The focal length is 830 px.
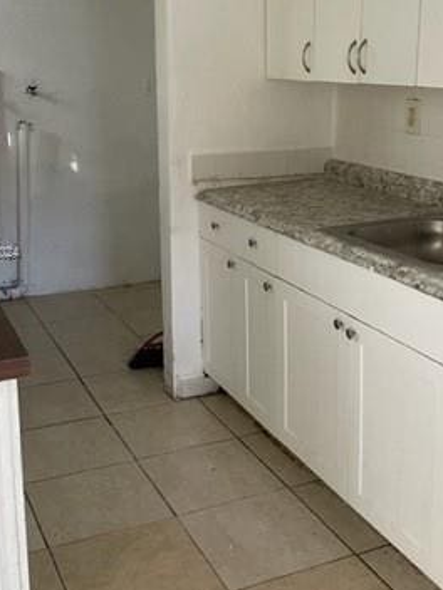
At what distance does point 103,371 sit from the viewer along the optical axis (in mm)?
3743

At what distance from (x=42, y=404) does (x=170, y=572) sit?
125 centimetres

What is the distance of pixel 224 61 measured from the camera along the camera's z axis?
10.4ft

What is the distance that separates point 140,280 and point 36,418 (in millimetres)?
1849

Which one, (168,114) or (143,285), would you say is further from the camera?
(143,285)

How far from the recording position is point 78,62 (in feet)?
14.9

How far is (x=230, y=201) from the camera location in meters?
2.99

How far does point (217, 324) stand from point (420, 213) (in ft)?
3.08

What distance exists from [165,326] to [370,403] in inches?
54.6

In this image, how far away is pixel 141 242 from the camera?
498cm

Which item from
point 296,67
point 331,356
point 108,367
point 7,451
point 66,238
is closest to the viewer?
point 7,451

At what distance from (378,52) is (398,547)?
1481 millimetres

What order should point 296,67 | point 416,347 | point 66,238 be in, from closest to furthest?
1. point 416,347
2. point 296,67
3. point 66,238

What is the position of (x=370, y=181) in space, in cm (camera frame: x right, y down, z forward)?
(58, -44, 320)

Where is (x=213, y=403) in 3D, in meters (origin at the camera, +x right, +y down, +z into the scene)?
(-0.03, 0.44, 3.41)

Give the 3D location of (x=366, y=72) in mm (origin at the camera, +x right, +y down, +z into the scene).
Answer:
(474, -726, 2669)

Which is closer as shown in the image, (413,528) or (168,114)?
(413,528)

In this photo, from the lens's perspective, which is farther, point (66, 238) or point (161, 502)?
point (66, 238)

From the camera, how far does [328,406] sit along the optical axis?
2.49m

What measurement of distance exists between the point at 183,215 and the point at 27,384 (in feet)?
3.37

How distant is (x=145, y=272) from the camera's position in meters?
5.04

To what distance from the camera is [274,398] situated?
284 cm

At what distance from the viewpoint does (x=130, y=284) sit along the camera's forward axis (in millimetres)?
5005
